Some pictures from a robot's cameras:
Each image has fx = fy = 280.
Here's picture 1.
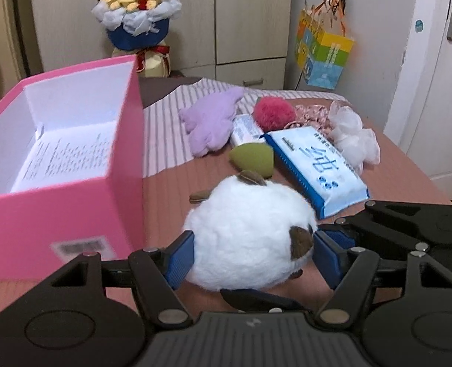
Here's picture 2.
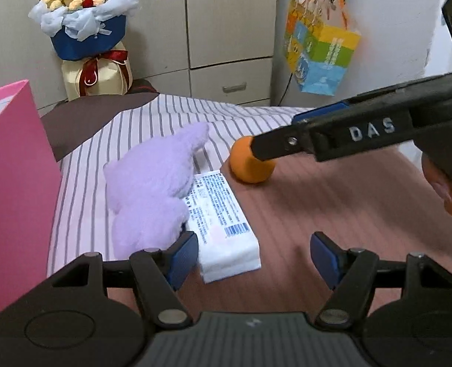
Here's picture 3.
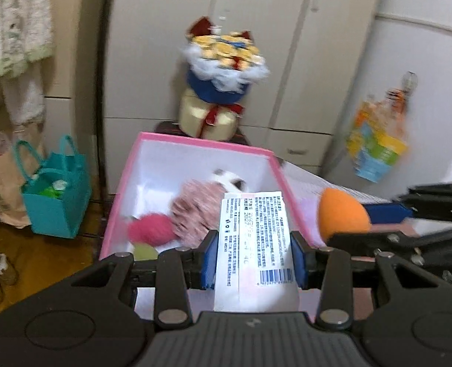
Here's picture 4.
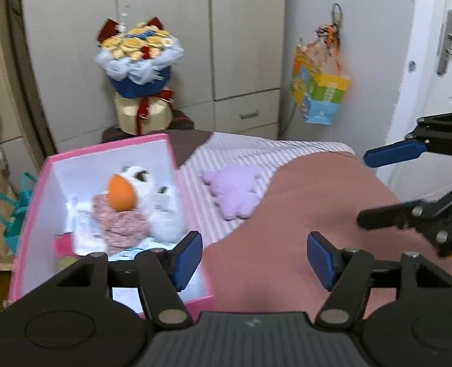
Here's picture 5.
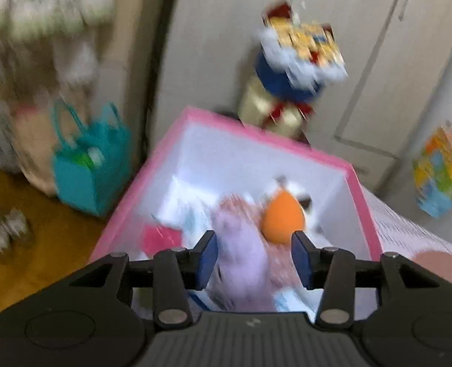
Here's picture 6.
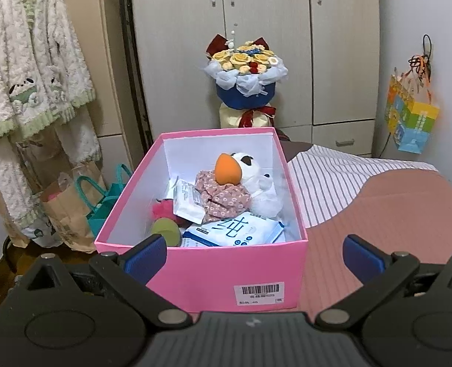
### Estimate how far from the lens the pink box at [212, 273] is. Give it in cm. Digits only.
24.4

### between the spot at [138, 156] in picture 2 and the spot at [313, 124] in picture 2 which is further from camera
spot at [138, 156] in picture 2

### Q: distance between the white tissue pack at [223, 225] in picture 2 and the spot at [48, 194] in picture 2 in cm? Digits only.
16.0

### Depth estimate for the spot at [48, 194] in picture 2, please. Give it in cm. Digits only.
20.9

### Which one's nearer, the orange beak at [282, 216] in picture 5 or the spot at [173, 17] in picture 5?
orange beak at [282, 216] in picture 5

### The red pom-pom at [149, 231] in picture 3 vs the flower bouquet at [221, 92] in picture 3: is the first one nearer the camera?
Yes

